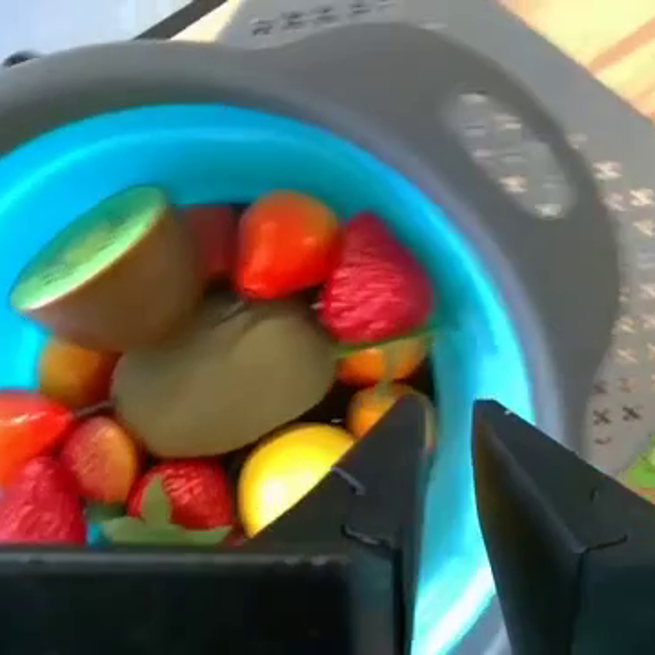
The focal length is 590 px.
Given the location of the yellow lemon at pixel <299, 453>, what camera-frame translation (left/right, up/down, forward/back) would bring the red strawberry at pixel <375, 306> to it? Report lengths in centimetres. Answer: 2.3 left / 4.4 down / 0.9 forward
Looking at the gripper camera image, is the red strawberry at pixel <375, 306> wider than 2 cm? Answer: yes
Given the location of the small orange fruit at pixel <392, 361>, what camera-frame translation (left/right, up/down, forward/back) would bring the yellow lemon at pixel <299, 453> to it? Report lengths in centimetres. Answer: 2.8 right / 2.7 up / 1.3 forward
